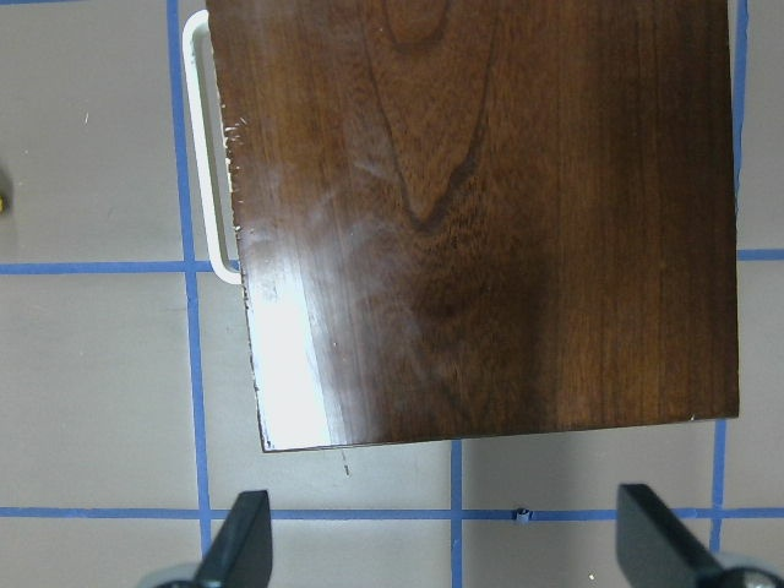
Would the white handle at (194, 30) remain out ahead of the end effector after it moves 41 cm forward?
Options: No | Yes

No

In camera terms, does the TCP go up or down to point at the white handle at (194, 30)?
Options: up | down

up

For alignment with the white handle at (194, 30), what lateral step should the arm take?
Options: right by 13.5 cm | left by 13.5 cm

left by 13.5 cm

